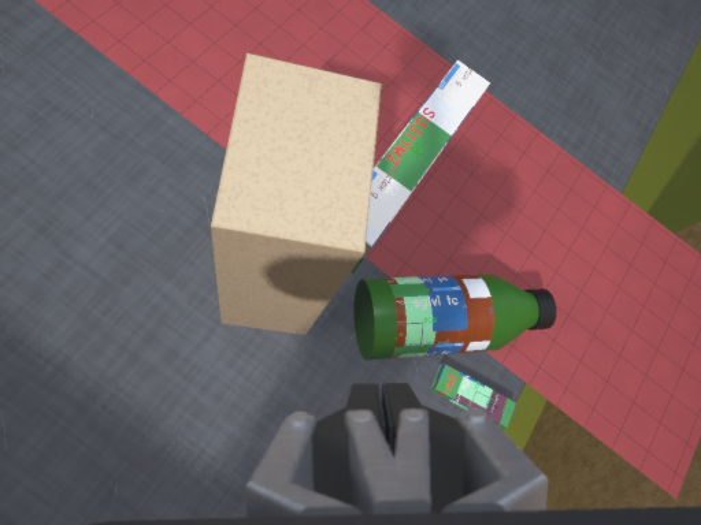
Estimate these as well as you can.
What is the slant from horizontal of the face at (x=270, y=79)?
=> 0 degrees
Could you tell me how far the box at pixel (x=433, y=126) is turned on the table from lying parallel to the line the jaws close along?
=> 55 degrees
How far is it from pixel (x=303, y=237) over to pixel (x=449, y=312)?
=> 17.0 cm
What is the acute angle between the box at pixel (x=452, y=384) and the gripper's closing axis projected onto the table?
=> 28 degrees
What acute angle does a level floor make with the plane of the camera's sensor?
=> 22 degrees
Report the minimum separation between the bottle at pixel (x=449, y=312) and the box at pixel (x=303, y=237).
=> 3.0 cm
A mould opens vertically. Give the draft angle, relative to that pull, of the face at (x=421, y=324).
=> 67 degrees
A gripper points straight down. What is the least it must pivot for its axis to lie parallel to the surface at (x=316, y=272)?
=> 0 degrees
